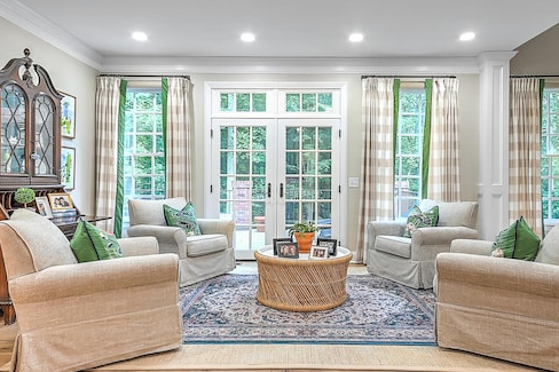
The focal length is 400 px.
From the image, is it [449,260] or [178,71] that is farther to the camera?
[178,71]

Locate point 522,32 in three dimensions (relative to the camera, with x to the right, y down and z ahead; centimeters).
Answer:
(269, -170, 433)

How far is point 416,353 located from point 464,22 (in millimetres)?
3319

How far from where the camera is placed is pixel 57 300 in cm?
230

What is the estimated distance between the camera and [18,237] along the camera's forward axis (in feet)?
7.45

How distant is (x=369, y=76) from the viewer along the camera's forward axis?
5.36 m

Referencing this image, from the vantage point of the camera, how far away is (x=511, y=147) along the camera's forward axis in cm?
510

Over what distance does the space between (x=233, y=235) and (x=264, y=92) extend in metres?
1.98

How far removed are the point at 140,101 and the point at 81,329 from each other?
3.94 metres

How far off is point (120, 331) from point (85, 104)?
3679 millimetres

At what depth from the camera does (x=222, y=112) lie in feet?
18.2

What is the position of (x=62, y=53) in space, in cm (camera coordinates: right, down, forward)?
(-246, -151, 471)

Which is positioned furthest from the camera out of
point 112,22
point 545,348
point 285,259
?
point 112,22

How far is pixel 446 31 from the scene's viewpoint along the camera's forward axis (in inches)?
171

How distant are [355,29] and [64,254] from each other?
349 centimetres

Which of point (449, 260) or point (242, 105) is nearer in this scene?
point (449, 260)

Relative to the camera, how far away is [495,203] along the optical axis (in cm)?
506

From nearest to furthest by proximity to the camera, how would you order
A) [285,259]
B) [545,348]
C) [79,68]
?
[545,348] < [285,259] < [79,68]

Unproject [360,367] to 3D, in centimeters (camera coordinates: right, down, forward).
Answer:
(47, 106, 234)

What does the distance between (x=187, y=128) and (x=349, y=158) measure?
221 cm

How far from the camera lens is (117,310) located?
95.9 inches

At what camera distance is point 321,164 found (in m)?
5.47
